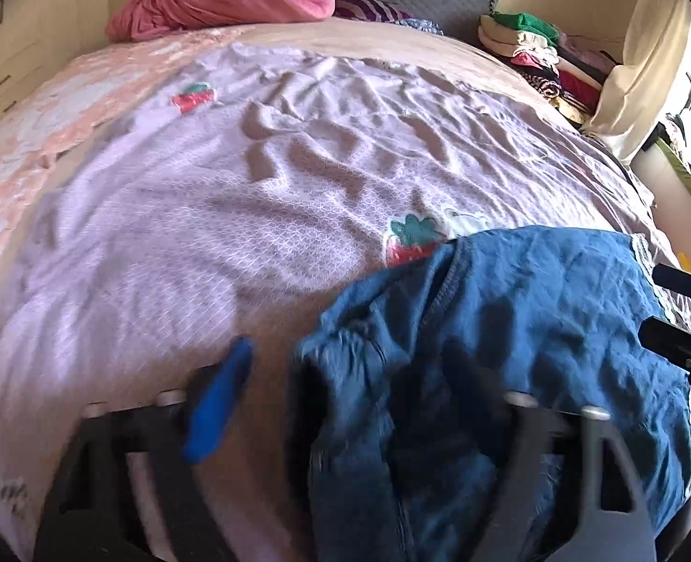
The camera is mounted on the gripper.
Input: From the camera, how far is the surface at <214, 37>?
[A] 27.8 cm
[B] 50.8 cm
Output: B
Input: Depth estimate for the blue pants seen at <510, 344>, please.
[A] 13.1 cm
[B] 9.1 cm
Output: A
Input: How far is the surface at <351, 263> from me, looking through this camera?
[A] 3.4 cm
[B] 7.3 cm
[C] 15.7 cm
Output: C
